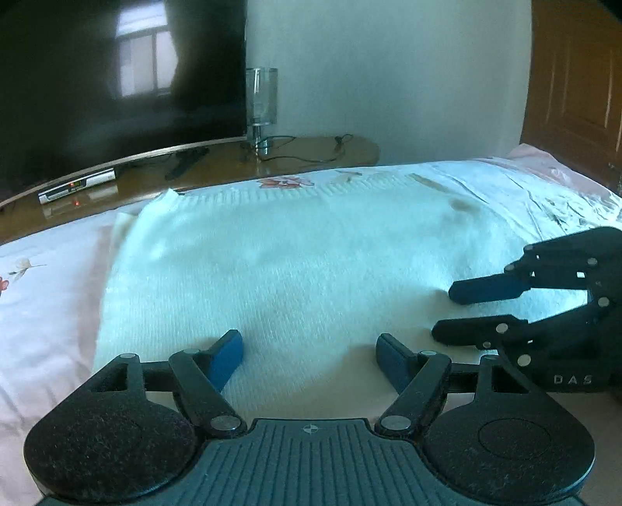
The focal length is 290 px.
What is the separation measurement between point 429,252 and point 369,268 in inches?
2.12

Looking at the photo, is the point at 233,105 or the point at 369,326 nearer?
the point at 369,326

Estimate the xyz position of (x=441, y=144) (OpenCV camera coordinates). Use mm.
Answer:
(639, -603, 1245)

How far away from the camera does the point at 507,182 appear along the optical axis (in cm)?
42.3

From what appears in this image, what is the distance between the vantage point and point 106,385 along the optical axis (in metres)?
0.068

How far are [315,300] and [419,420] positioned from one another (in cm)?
11.2

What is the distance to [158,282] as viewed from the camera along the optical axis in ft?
0.545

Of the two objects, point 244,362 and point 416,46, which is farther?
point 416,46

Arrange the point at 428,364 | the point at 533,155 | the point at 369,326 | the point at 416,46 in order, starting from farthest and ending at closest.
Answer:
the point at 416,46
the point at 533,155
the point at 369,326
the point at 428,364

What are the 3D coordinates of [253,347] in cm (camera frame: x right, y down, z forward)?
(-3.0, 4.1, 14.6)

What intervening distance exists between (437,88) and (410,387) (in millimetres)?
1427

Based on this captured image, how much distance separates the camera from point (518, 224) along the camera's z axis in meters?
0.279

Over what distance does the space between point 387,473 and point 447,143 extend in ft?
5.010

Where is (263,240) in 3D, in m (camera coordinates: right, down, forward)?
(-0.035, -0.020, 0.214)

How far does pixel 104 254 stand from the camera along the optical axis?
21.7 cm

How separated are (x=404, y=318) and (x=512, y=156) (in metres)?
0.803

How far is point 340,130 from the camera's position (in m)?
1.052

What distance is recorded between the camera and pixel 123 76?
0.493 m

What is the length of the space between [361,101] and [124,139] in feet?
2.842

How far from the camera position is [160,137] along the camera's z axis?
2.067 feet

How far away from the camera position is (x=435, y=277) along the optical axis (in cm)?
19.1

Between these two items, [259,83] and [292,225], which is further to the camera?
[259,83]

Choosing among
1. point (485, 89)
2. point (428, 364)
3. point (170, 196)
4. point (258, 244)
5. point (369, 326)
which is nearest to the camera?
point (428, 364)
